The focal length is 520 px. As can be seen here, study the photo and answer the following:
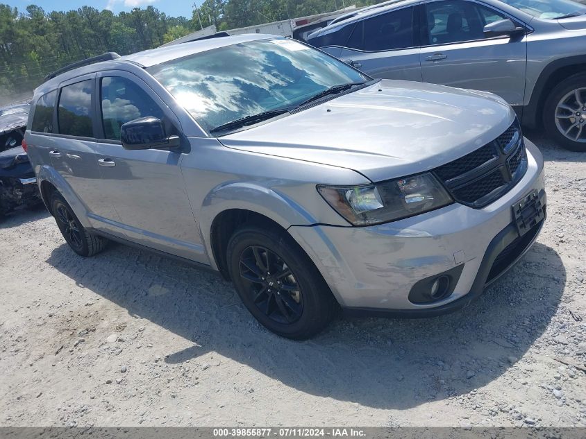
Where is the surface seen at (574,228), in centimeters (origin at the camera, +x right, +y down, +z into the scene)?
(217, 7, 402)

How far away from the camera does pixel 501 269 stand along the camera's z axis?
303cm

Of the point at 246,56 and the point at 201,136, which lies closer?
the point at 201,136

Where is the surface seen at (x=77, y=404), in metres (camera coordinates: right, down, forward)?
(-1.36, 1.17, 3.29)

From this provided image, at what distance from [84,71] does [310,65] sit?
2046 mm

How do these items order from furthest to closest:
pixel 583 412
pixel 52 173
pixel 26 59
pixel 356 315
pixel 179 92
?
pixel 26 59, pixel 52 173, pixel 179 92, pixel 356 315, pixel 583 412

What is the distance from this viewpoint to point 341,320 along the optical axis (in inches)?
137

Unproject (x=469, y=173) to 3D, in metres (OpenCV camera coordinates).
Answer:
(0.96, -0.25, 2.82)

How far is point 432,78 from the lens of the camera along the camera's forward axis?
6.30 metres

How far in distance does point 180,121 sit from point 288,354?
1676mm

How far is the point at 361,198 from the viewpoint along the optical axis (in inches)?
105

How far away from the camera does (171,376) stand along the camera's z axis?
3.33m

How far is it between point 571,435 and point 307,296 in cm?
144

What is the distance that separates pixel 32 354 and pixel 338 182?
2.86 meters

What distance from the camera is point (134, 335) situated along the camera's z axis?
3.92 m

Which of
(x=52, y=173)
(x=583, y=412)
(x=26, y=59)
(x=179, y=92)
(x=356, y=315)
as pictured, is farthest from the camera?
(x=26, y=59)

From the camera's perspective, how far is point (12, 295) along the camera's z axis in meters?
5.18

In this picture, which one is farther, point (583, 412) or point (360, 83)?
point (360, 83)

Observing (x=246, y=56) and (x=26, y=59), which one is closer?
(x=246, y=56)

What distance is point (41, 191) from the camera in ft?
18.5

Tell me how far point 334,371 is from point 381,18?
5217mm

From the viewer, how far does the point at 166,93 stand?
141 inches

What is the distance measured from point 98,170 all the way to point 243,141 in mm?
1693
